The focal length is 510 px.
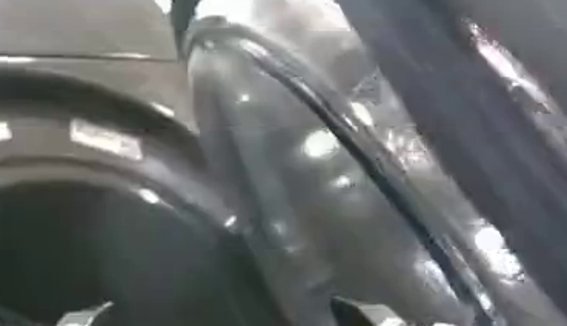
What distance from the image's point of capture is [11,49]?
16.47 inches

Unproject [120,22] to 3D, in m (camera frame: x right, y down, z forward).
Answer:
(-0.186, -0.161, 0.568)

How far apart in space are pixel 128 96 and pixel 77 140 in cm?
7.5

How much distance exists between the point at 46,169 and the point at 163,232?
121mm

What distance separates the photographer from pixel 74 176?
1.369 feet

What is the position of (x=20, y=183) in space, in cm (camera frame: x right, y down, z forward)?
(-21.1, 1.6, 38.1)

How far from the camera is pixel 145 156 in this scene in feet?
1.584

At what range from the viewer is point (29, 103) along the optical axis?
0.424m

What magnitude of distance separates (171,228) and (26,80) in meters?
0.184

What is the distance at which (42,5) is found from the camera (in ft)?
1.580

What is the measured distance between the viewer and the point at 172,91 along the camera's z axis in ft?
1.823

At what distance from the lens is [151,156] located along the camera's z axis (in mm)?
488

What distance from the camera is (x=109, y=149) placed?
458mm

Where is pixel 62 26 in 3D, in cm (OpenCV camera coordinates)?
(-21.9, -13.6, 48.4)

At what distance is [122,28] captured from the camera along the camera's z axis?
22.12 inches

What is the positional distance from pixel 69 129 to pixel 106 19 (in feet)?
0.550
